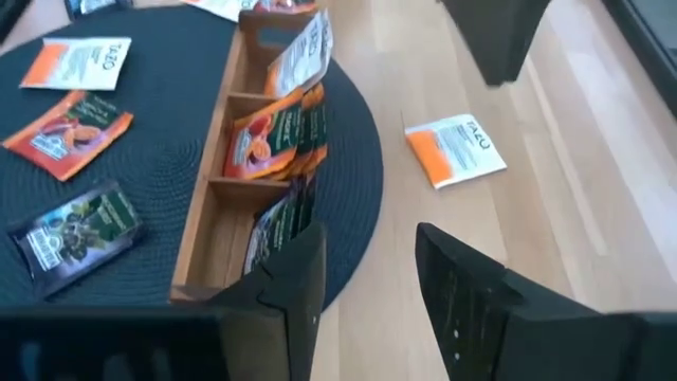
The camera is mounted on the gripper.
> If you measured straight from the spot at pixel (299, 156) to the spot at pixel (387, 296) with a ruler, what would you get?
Around 122 millimetres.
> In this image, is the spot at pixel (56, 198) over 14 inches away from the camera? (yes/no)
No.
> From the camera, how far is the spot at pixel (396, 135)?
Around 330 millimetres.
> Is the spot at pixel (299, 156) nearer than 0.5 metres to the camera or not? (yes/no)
Yes.
